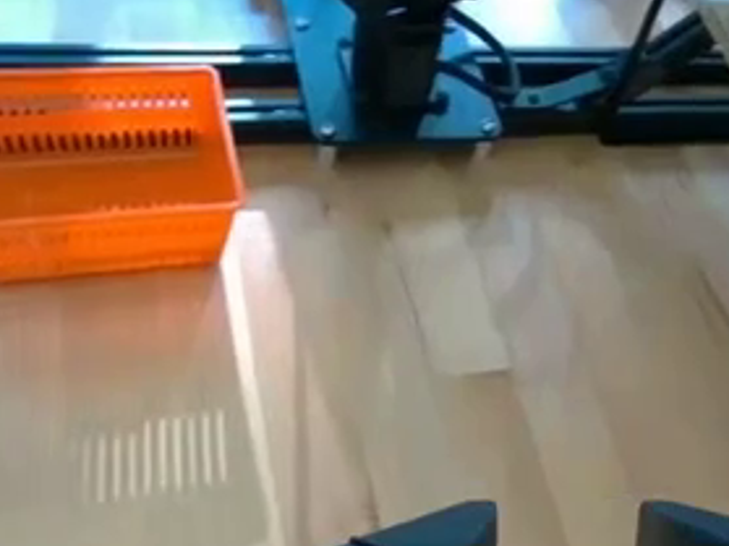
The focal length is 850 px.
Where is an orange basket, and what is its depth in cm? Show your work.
Pixel: (77, 176)
Edge pixels: (75, 68), (79, 272)
Size in the image = sqrt((79 - 75)^2 + (272 - 68)^2) = 204 px
Real size ≈ 11.9 cm
Distance from the camera = focal length * real size / size in the image = 850 * 11.9 / 204 = 49.6 cm
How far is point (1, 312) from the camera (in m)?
0.456
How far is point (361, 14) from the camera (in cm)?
50.5
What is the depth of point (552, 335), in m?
0.531
